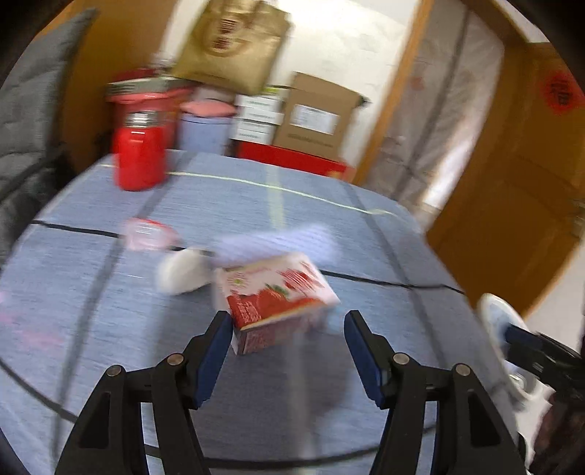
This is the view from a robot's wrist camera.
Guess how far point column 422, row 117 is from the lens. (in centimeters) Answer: 94.4 centimeters
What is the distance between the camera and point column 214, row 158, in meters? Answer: 0.364 meters
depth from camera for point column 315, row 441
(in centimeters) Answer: 10.1 centimeters
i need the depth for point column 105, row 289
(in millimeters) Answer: 130 millimeters
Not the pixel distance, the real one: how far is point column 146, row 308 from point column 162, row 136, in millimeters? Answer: 224 millimeters
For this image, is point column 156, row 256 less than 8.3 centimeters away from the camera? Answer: no
